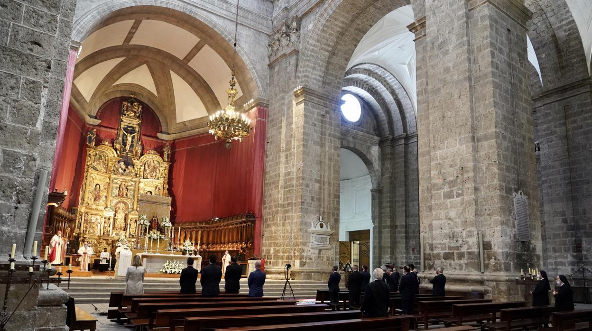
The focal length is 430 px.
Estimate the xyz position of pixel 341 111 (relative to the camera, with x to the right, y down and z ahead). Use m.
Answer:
(2.30, -2.73, 21.77)

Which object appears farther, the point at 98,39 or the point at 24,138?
the point at 98,39

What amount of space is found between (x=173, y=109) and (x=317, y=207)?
10756 mm

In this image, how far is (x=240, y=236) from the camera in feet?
53.8

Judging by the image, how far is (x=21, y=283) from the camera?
3.47m

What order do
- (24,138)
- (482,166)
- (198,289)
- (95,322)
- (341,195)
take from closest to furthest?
(24,138)
(95,322)
(482,166)
(198,289)
(341,195)

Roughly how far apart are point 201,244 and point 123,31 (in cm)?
925

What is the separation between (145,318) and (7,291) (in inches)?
88.7

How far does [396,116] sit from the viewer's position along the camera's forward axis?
22125 millimetres

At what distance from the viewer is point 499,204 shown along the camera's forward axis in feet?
28.2

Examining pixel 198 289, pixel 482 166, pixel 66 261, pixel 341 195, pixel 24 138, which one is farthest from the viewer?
pixel 341 195

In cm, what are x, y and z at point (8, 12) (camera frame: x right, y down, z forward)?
(-252, -134, 380)

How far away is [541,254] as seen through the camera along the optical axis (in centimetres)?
927

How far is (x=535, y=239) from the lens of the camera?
29.9ft

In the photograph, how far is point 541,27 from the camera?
43.9 feet

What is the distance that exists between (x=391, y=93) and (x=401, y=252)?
8.04 meters

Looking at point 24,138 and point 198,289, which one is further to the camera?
point 198,289

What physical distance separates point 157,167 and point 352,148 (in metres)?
9.66

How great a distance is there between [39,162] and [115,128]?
17711mm

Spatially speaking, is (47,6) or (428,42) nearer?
(47,6)

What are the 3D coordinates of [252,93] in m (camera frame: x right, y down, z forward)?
(-1.73, -2.84, 17.11)

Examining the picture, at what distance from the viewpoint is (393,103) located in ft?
72.9

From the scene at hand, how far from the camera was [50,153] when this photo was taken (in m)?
4.56
